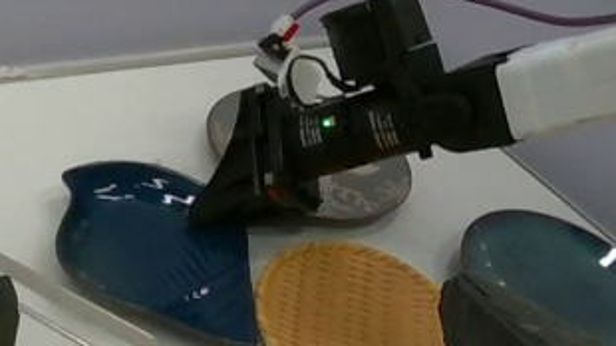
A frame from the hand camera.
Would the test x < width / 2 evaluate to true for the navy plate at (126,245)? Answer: Yes.
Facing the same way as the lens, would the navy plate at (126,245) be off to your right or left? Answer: Left.
